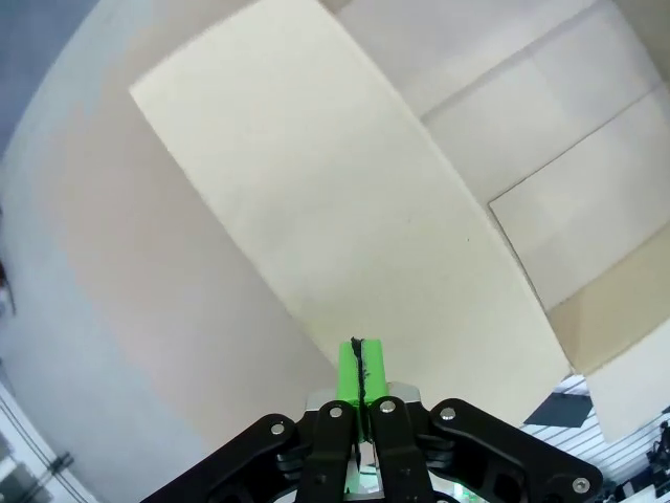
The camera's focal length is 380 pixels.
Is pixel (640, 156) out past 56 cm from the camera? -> no
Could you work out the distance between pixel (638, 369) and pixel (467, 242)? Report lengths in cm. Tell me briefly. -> About 18.8 cm, straight-line.
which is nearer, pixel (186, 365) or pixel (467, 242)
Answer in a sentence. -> Pixel (467, 242) sits closer.
